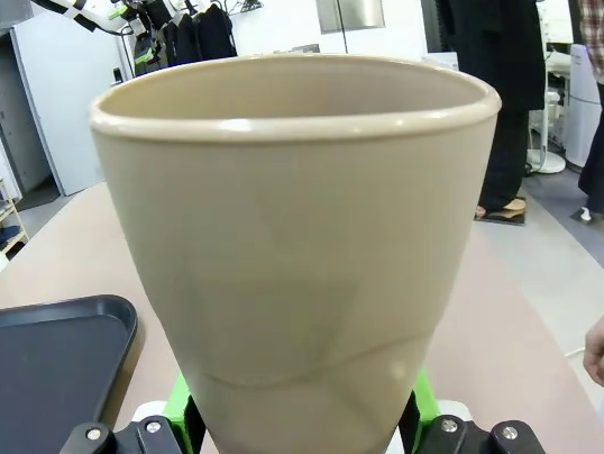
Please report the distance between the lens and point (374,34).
Approximately 3.41 m.

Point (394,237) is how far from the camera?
Approximately 0.06 m.

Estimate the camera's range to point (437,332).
Approximately 0.25 m.

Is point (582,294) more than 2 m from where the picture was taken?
Nope.

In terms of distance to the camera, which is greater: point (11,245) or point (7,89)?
Point (7,89).

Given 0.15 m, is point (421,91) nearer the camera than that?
Yep.

